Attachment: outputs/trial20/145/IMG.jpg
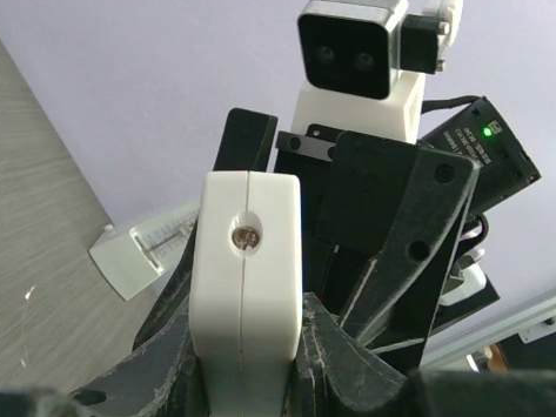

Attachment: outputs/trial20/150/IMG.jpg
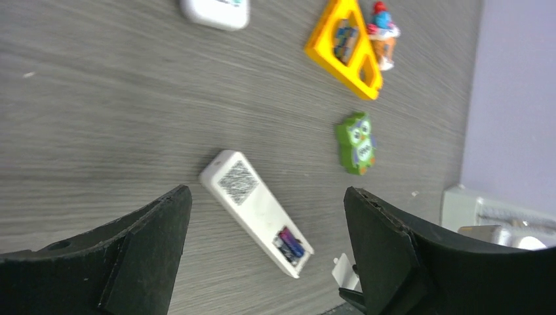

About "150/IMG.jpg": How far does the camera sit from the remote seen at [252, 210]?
Roughly 23.5cm from the viewpoint.
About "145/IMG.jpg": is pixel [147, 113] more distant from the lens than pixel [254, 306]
Yes.
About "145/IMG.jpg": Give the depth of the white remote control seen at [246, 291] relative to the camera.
Approximately 8.8cm.
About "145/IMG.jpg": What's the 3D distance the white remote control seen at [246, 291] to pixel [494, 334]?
85.6cm
